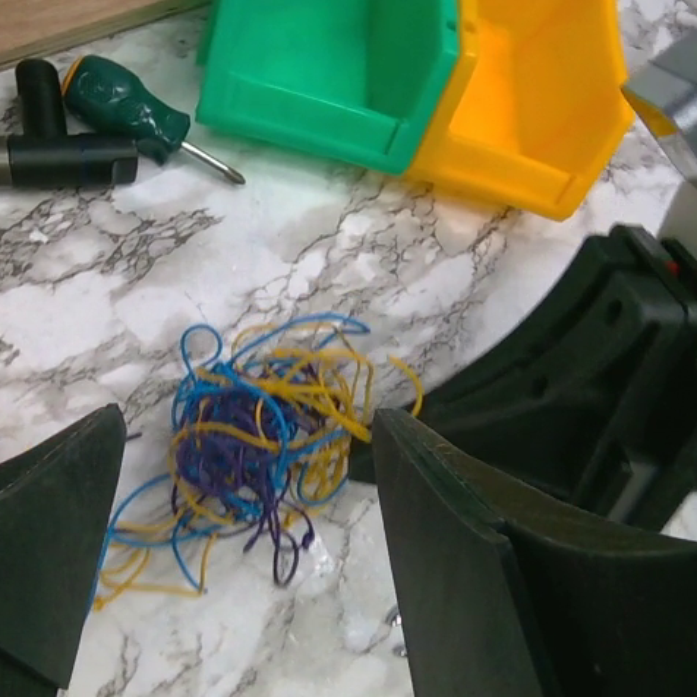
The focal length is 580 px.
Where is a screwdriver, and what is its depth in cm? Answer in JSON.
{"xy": [104, 95], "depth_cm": 26.7}
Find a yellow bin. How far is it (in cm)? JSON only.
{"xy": [530, 119], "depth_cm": 38.9}
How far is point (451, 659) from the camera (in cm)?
8.6
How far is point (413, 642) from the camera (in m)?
0.107
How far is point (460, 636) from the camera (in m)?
0.082
